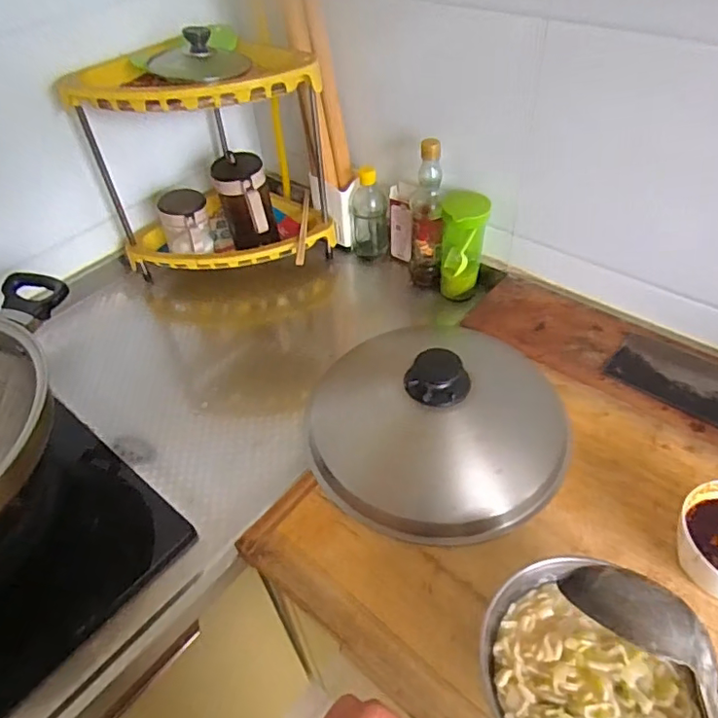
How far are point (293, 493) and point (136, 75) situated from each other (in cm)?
68.2

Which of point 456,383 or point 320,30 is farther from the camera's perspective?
point 320,30

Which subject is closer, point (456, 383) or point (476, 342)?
point (456, 383)

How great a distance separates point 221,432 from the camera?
0.76m

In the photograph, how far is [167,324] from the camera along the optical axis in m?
1.07

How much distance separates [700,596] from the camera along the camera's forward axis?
539 mm

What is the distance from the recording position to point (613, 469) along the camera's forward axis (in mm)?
646

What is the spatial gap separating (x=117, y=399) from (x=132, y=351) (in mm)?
84

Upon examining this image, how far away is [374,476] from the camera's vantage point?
2.094ft

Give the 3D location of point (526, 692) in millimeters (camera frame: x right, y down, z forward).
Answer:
(138, 274, 452)

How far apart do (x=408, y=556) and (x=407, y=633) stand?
7.9cm

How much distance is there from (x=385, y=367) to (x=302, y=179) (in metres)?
0.56

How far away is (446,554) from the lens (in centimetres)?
59.0

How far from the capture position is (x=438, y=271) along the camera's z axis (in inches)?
37.07

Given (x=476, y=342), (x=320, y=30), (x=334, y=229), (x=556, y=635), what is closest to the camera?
(x=556, y=635)

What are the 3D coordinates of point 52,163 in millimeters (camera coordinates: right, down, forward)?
(-653, -415, 1172)

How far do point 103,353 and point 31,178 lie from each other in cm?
49.0

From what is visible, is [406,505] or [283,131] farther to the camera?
[283,131]

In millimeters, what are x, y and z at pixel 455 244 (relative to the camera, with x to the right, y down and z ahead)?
(158, -187, 901)

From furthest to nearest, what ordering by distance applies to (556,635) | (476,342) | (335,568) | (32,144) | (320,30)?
(32,144)
(320,30)
(476,342)
(335,568)
(556,635)

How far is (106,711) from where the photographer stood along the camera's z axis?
22.44 inches

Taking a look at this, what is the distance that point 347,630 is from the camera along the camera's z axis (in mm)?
536

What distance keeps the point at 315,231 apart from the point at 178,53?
349 millimetres
